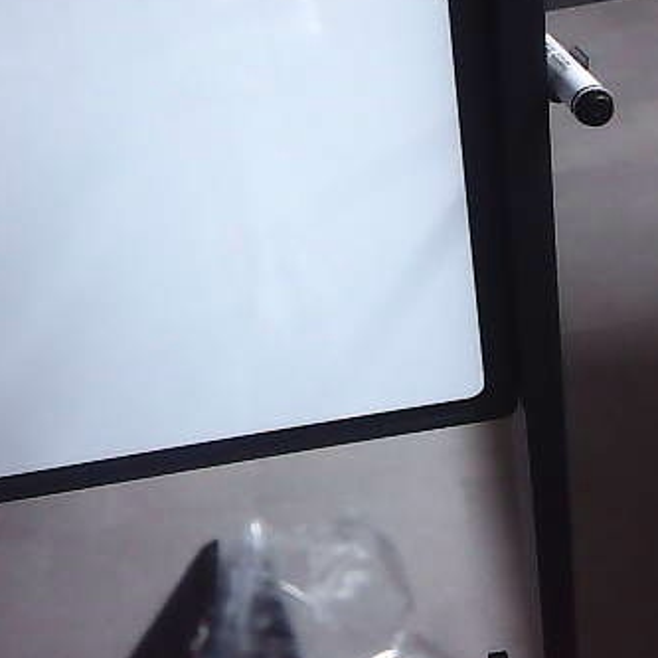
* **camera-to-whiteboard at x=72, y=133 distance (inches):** 15.5
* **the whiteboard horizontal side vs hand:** left
